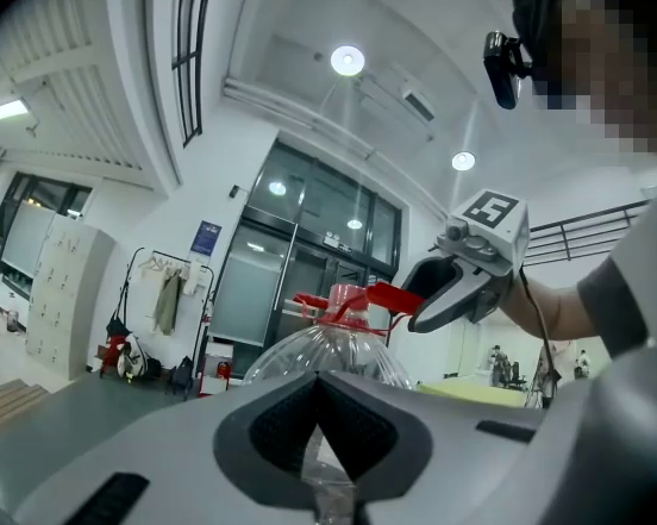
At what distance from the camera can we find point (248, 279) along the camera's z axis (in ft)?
8.806

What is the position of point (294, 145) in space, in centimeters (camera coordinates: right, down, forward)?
(-68.5, -252.6, 353.5)

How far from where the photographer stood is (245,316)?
2.546 metres

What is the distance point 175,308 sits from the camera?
1.562m

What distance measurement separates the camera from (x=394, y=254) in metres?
4.419

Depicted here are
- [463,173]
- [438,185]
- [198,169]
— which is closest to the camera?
[198,169]

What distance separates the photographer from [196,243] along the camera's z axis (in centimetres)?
209.3

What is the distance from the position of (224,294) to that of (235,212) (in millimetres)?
1260

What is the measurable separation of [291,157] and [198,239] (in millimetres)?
2566

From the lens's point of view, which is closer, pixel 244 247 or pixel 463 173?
pixel 244 247

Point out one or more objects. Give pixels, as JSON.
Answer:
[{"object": "jug", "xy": [333, 349]}]

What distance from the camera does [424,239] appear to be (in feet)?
15.100

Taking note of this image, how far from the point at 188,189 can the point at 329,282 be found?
107.94 inches

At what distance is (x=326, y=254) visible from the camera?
335.2 centimetres

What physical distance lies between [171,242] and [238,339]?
1720mm

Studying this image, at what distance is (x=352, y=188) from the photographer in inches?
165.34

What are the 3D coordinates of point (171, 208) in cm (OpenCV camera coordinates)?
(-216.4, -81.7, 199.1)

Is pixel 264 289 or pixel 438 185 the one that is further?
pixel 438 185
